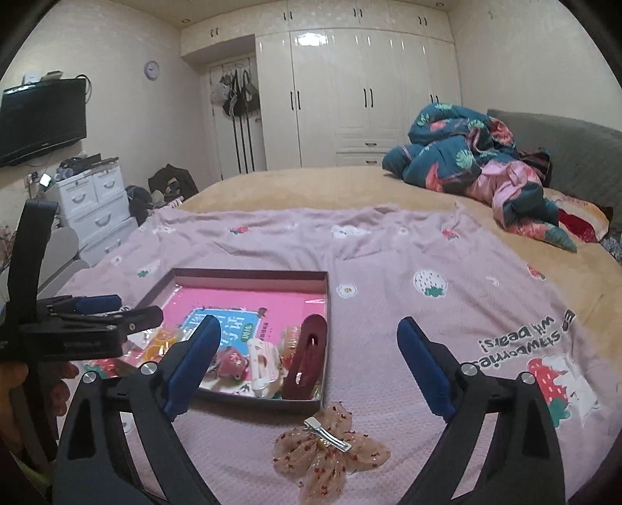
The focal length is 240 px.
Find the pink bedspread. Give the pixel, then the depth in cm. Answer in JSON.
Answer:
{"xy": [428, 272], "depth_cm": 39.2}

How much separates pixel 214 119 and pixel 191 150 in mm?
653

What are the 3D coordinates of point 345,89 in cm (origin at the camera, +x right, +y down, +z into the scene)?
(39.5, -179.6, 211.1)

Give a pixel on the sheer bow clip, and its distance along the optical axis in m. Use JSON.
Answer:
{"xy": [331, 451], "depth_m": 0.144}

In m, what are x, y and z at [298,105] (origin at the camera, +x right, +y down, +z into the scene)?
(-0.111, -1.631, 2.237)

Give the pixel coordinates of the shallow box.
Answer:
[325, 295]

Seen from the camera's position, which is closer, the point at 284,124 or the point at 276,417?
the point at 276,417

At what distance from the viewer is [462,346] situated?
24.8cm

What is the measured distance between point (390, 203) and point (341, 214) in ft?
0.931

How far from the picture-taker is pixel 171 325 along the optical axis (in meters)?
0.325

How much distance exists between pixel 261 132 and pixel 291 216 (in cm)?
280.0

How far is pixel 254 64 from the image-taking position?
2.404 meters

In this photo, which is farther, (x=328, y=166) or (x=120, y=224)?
(x=328, y=166)

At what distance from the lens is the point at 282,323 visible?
333mm

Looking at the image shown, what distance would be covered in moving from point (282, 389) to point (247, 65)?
3596 millimetres

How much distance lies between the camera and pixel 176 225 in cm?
69.6

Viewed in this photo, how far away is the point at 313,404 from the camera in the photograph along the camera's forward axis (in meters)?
0.191

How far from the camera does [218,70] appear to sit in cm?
243.9

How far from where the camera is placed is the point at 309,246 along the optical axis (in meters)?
0.508

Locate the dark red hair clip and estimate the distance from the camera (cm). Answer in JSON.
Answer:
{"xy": [305, 359], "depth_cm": 23.7}

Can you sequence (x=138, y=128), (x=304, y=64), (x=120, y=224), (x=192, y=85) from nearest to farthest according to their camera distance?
(x=120, y=224) → (x=138, y=128) → (x=304, y=64) → (x=192, y=85)
